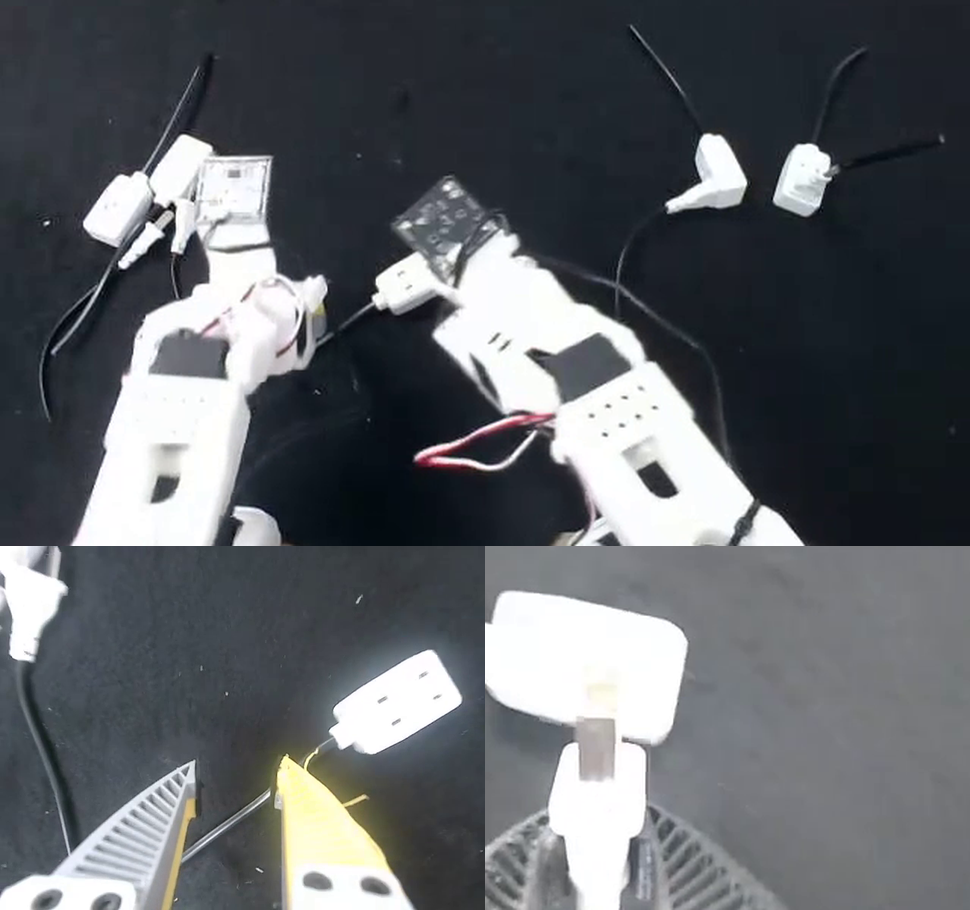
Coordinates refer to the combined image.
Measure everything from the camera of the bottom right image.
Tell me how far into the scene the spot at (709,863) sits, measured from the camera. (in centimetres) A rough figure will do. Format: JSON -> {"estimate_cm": 11}
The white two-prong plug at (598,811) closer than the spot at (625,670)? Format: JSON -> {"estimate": true}
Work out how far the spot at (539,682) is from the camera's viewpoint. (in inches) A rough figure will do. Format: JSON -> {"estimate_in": 6}
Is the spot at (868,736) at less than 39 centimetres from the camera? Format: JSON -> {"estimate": true}
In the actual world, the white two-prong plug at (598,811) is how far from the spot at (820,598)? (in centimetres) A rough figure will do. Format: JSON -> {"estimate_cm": 12}
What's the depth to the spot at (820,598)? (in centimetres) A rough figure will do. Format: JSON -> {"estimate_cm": 21}
